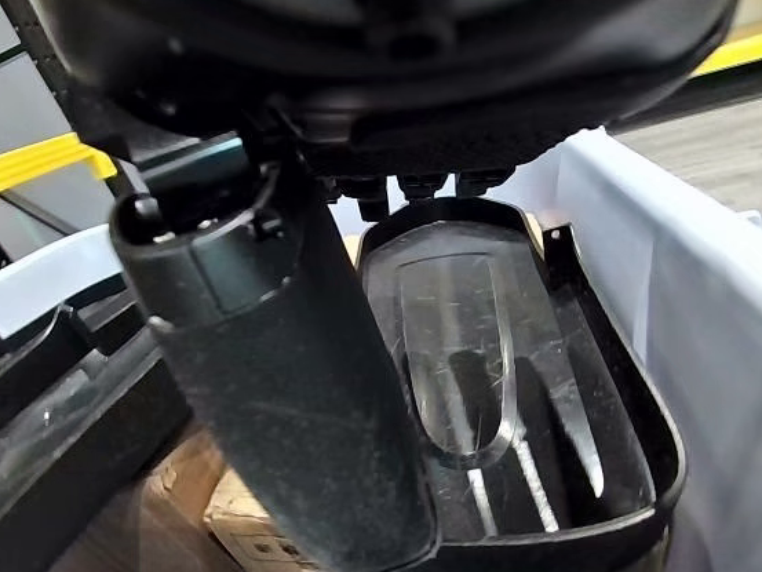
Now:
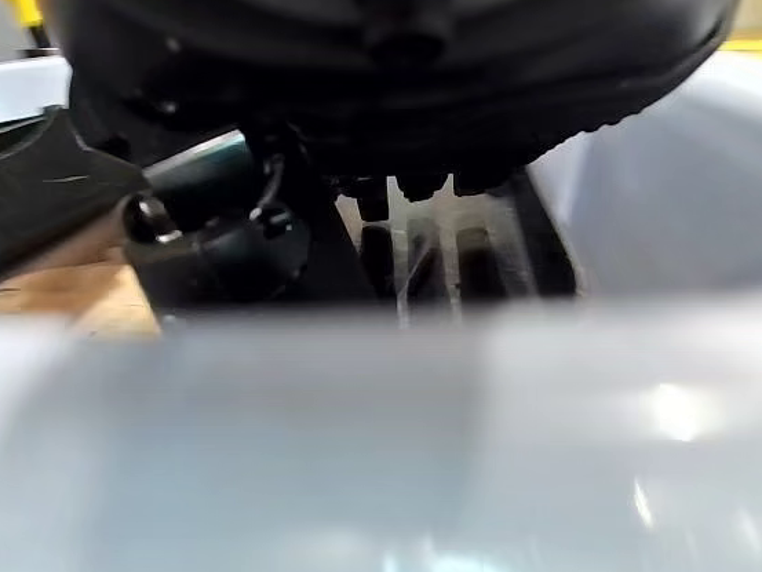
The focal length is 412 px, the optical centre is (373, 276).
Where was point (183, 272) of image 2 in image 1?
on the gripper
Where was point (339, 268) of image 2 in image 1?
moved
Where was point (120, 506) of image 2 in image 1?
out of view
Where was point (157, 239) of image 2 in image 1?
on the gripper
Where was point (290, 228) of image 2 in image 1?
on the gripper
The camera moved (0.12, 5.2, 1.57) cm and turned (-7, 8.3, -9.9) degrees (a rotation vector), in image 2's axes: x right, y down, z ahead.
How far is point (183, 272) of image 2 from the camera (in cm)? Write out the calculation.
Match in image 1: it moves with the camera, so can't triangulate
Estimated depth ≈ 6.0 cm
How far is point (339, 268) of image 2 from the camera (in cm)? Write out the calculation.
Match in image 1: it moved, so can't triangulate
Estimated depth ≈ 6.3 cm
